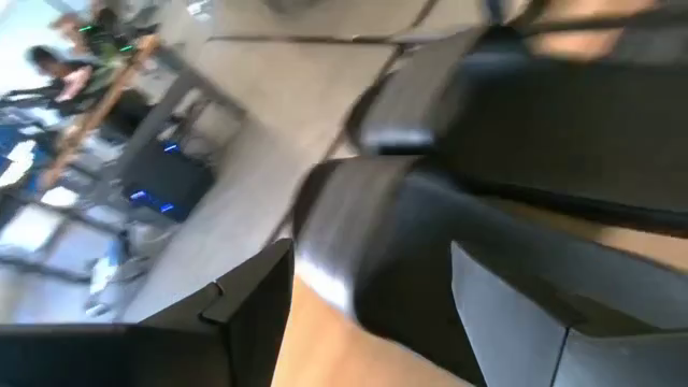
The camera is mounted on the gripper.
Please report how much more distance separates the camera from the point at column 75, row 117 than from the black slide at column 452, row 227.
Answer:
8.1 ft
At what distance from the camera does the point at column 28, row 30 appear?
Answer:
9.5 ft
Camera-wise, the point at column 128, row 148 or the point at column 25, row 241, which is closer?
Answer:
The point at column 128, row 148
